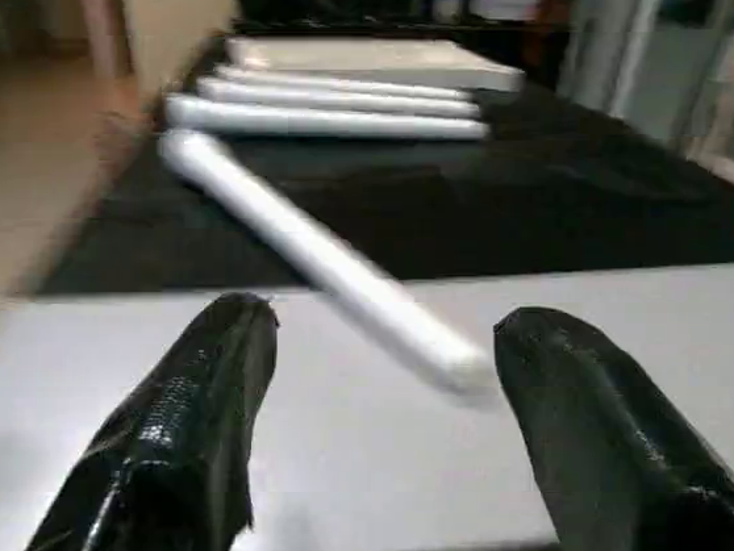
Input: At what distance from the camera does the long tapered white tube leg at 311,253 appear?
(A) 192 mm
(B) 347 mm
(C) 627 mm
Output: (B) 347 mm
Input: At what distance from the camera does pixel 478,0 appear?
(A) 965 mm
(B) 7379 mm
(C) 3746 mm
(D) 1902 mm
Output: (D) 1902 mm
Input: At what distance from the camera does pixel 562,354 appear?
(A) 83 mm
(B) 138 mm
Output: (A) 83 mm
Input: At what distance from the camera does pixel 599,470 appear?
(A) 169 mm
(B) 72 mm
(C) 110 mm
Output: (B) 72 mm
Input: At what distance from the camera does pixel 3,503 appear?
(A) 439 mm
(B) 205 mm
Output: (B) 205 mm
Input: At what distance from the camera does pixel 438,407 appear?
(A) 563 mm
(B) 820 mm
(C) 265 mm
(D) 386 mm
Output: (C) 265 mm
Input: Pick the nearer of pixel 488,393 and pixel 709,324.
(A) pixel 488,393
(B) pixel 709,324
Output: (A) pixel 488,393
